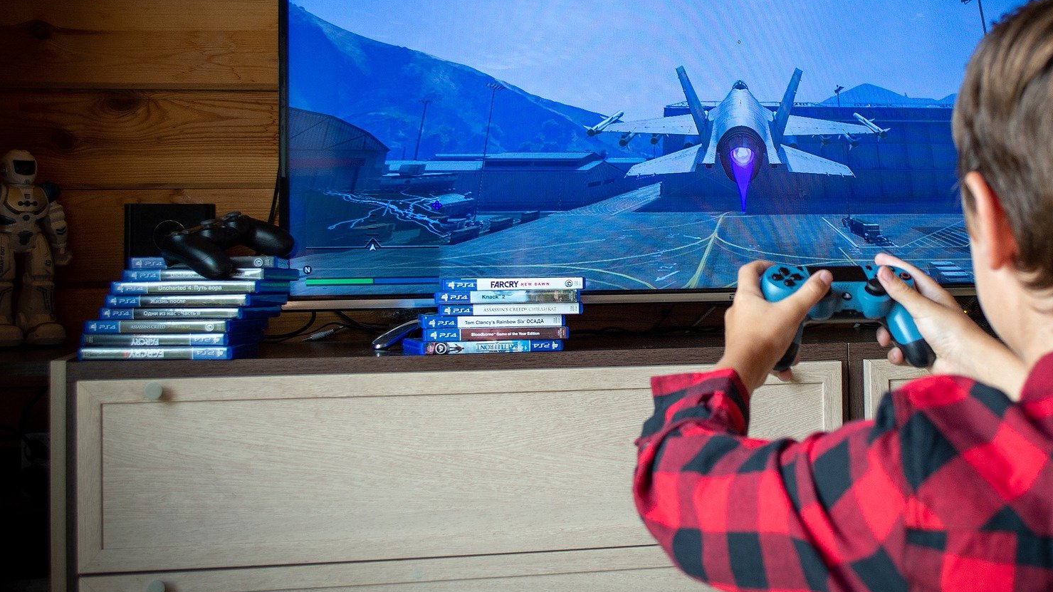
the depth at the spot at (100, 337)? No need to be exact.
131 cm.
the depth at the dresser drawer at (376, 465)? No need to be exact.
130 cm.
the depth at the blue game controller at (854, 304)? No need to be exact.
106 cm.
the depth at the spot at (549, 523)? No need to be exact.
132 cm.
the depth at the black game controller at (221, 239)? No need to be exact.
136 cm.
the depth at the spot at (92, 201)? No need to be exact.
163 cm.
